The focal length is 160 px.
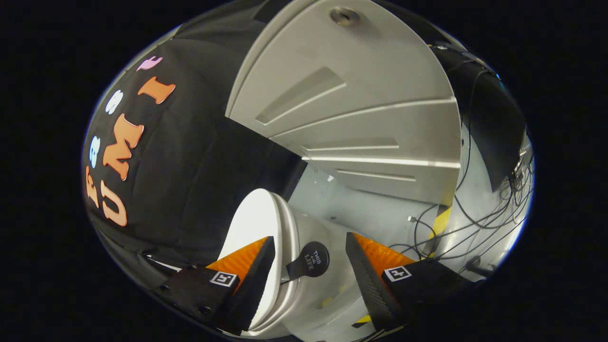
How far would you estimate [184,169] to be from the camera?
573 mm

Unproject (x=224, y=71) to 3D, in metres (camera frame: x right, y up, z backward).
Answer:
(-0.422, 0.614, -0.517)

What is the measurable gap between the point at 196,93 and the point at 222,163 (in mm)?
439

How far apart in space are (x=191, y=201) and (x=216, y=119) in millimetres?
486

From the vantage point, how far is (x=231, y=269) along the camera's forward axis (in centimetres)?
8.1

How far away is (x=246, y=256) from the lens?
0.10 m

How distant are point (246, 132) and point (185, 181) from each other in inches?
16.71

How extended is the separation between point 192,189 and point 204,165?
15.7 centimetres

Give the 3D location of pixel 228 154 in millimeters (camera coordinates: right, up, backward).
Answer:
(-395, 133, -700)

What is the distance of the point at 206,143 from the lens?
2.007 feet

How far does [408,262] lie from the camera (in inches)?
3.08

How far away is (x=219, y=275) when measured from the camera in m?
0.06

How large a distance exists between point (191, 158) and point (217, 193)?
25.2cm

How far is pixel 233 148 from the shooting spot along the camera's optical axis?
27.81 inches

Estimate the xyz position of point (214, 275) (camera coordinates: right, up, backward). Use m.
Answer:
(-0.056, -0.068, -0.062)

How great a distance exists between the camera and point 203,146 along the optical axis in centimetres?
60.7

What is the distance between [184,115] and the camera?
48.8 cm

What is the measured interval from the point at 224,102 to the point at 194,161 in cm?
35.7
